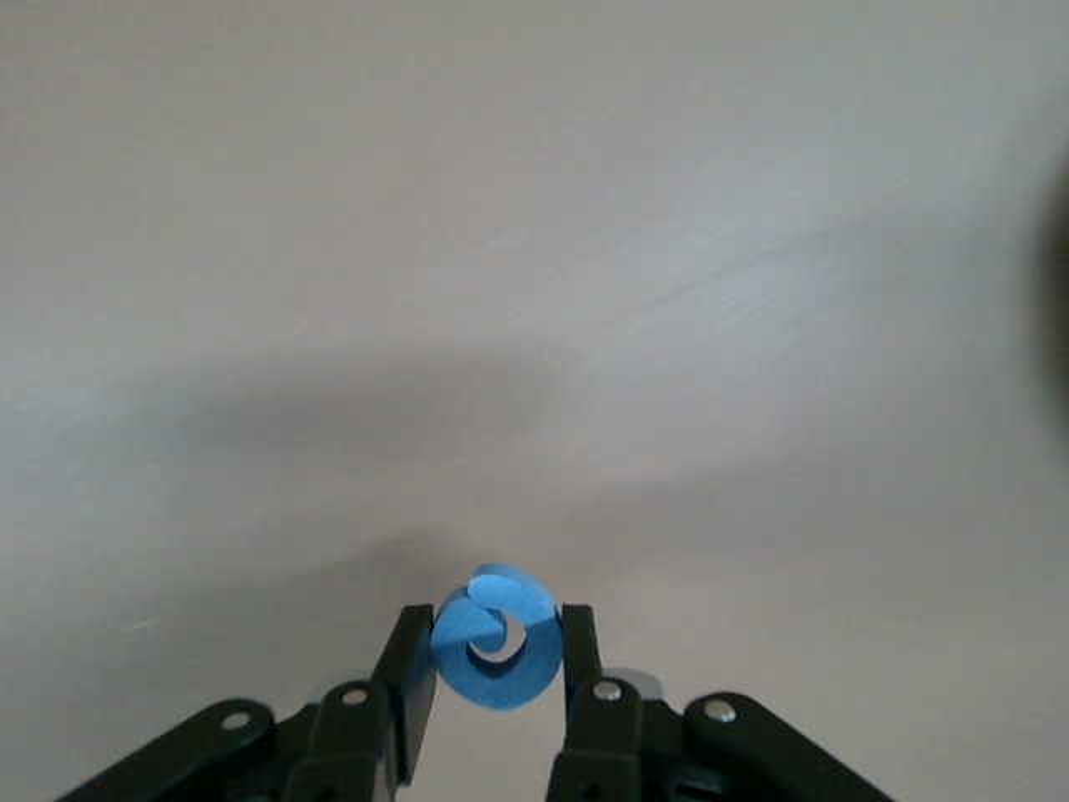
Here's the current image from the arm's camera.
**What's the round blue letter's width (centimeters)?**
3.1

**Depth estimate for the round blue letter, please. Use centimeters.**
15.0

